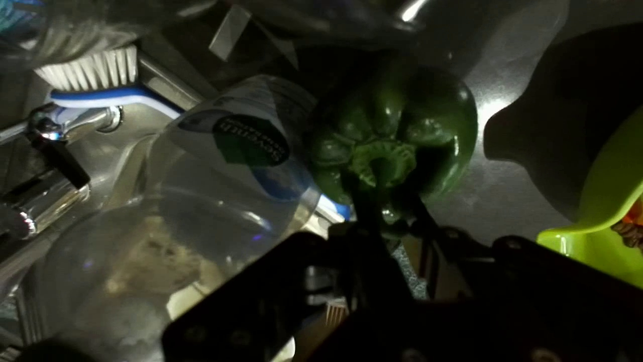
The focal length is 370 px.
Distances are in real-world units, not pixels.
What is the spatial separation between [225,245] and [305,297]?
4.0 cm

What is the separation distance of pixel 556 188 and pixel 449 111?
0.535ft

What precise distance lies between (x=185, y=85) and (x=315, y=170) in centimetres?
16.4

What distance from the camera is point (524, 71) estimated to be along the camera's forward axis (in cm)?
23.4

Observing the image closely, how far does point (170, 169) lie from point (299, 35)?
149 mm

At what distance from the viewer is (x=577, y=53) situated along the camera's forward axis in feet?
0.731

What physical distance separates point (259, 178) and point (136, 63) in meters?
0.171

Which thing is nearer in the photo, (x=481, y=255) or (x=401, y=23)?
(x=481, y=255)

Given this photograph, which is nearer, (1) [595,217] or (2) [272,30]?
(1) [595,217]

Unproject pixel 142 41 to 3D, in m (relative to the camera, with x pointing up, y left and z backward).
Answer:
(0.106, 0.136, -0.279)

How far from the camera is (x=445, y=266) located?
0.115 m

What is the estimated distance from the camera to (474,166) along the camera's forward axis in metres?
0.272

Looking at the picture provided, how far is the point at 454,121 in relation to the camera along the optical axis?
157 millimetres

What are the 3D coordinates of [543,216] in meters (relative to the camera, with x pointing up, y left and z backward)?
(-0.027, -0.167, -0.278)

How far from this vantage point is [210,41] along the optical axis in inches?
10.62

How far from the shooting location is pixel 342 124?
16.3cm

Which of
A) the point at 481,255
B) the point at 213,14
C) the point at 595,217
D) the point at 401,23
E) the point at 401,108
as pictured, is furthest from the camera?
the point at 213,14

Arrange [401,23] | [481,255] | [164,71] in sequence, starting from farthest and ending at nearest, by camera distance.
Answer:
1. [164,71]
2. [401,23]
3. [481,255]

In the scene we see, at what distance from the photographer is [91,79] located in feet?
0.811

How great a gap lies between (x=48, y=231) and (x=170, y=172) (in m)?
0.344

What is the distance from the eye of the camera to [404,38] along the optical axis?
0.240 m

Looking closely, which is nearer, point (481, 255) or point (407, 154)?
point (481, 255)

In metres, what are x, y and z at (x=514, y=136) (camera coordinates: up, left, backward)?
(0.031, -0.133, -0.255)
